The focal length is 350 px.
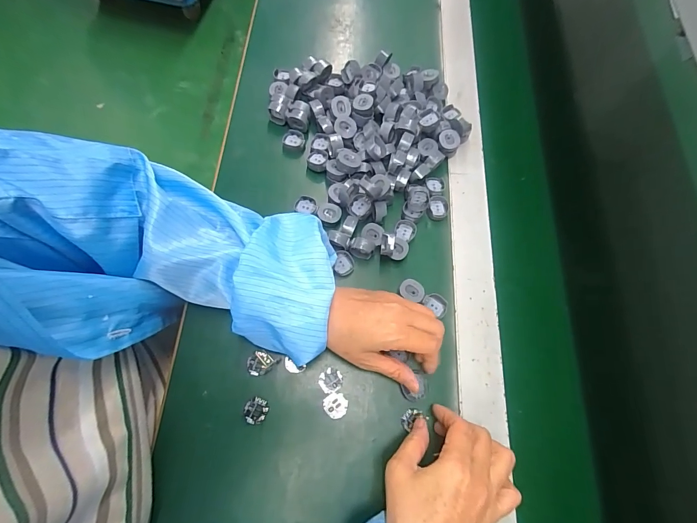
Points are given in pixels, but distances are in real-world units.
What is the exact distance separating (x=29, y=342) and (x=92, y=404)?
0.076m

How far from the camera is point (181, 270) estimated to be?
324 millimetres

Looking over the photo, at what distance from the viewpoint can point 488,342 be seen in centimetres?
37.8

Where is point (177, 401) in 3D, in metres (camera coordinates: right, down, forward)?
(-0.168, 0.139, 0.338)

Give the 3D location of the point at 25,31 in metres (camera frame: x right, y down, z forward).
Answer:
(-1.417, -1.007, 1.547)

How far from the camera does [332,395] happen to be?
1.143ft

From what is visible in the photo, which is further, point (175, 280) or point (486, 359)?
point (486, 359)

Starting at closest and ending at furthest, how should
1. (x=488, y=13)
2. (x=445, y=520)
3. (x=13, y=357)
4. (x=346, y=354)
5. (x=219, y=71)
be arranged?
(x=13, y=357) < (x=445, y=520) < (x=346, y=354) < (x=488, y=13) < (x=219, y=71)

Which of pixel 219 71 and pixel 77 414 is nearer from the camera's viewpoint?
pixel 77 414

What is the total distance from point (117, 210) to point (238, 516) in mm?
299

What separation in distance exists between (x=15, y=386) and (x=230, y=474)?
189 millimetres

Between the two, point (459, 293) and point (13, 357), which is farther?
point (459, 293)

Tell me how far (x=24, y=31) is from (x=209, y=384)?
2.089 m

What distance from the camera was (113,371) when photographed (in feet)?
0.958

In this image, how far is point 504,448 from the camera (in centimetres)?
30.5

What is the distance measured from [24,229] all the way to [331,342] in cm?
25.1

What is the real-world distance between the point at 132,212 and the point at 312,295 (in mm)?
187

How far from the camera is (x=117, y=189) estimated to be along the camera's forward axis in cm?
31.2

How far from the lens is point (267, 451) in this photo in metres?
0.330

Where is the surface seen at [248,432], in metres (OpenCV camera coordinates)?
(-0.097, 0.167, 0.334)

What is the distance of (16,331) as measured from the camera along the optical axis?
8.21 inches

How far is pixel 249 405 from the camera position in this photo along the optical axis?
1.114ft

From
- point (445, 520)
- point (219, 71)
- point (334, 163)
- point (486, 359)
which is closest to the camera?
point (445, 520)
